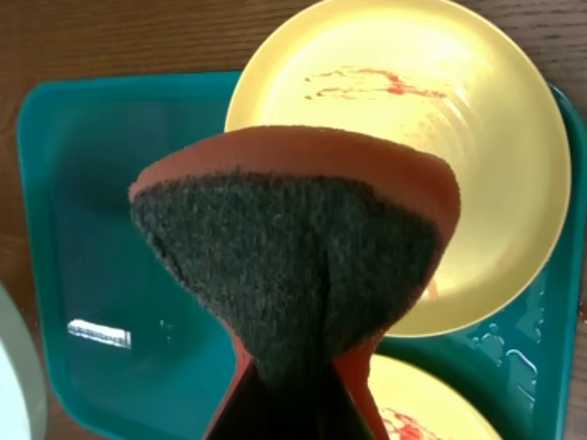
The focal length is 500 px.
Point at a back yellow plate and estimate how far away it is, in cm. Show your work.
Position in the image: (388, 65)
Edge pixels: (308, 8), (527, 282)
Size in the image = sqrt((527 - 308)**2 + (282 - 8)**2) = 351 px
Physical size ~ 17.5 cm
Distance from the camera = focal length * physical size / size in the image = 500 * 17.5 / 351 = 24.9 cm
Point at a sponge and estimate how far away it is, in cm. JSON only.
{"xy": [296, 218], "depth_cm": 7.8}
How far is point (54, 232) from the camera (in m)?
0.433
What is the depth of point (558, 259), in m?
0.248
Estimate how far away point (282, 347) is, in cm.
7.9
